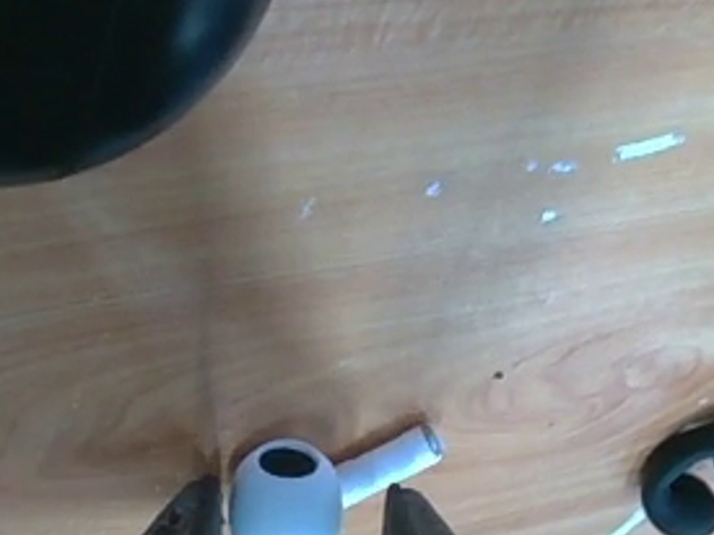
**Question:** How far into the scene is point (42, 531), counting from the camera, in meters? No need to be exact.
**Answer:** 0.14 m.

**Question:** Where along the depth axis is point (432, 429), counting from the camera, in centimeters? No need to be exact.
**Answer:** 16 cm.

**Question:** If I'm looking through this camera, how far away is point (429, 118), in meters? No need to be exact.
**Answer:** 0.12 m.

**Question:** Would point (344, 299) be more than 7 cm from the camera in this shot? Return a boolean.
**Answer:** True

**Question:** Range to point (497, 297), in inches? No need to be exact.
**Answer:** 6 in.

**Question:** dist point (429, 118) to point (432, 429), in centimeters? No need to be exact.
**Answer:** 6 cm.

